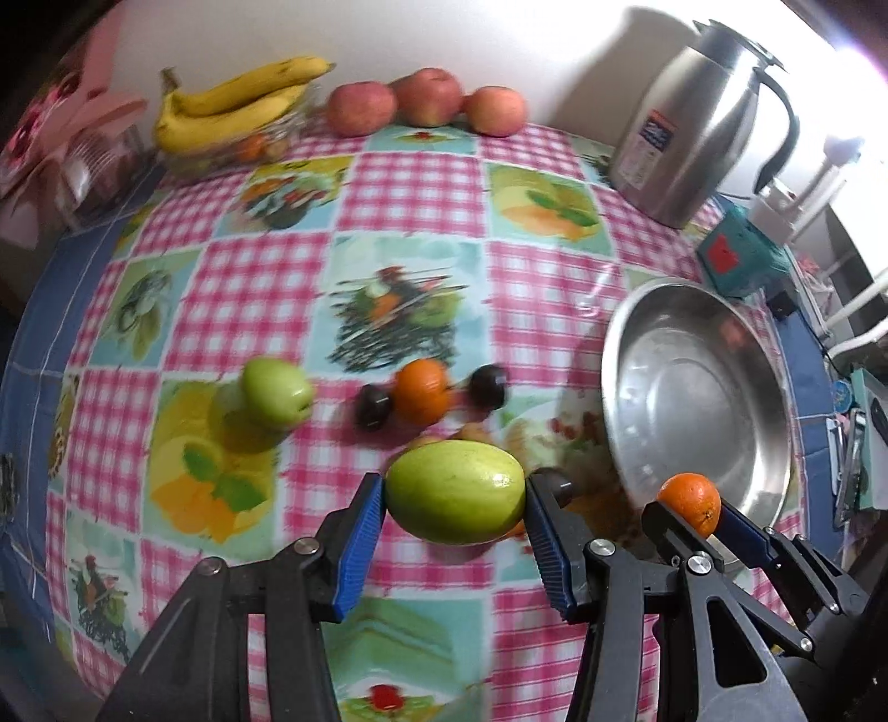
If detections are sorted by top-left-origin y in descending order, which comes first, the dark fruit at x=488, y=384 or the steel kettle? the dark fruit
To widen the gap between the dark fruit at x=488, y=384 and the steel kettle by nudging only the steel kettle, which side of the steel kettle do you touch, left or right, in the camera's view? left
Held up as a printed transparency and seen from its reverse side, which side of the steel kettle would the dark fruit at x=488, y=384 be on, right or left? right
